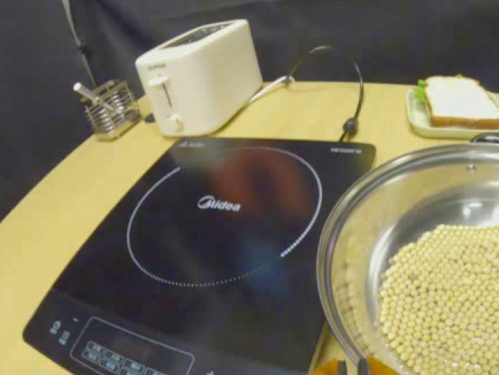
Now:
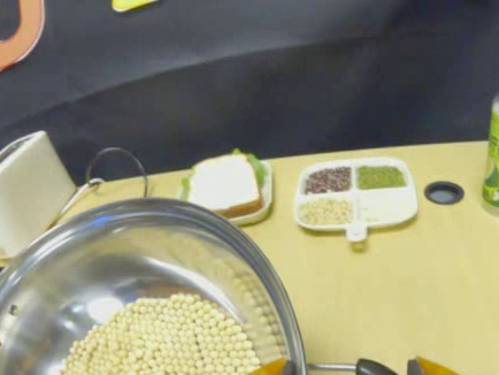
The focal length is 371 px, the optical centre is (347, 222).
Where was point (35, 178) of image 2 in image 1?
[236, 61]
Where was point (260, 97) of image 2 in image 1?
[473, 38]
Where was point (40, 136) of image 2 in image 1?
[242, 23]
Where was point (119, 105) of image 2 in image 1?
[322, 16]
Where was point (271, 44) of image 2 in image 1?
out of view
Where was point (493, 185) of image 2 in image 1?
out of view
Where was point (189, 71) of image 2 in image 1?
out of view
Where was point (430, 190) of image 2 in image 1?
out of view
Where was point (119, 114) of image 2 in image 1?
[320, 25]
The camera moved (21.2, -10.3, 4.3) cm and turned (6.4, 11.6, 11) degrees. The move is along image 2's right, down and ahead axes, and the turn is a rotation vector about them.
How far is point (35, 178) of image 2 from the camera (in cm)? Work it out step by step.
In image 1: (236, 61)
Lens distortion: too large to triangulate
Depth by eye ~ 48.4 cm
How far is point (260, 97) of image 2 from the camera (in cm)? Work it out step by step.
In image 1: (473, 38)
Lens distortion: too large to triangulate
Depth by eye ~ 67.4 cm
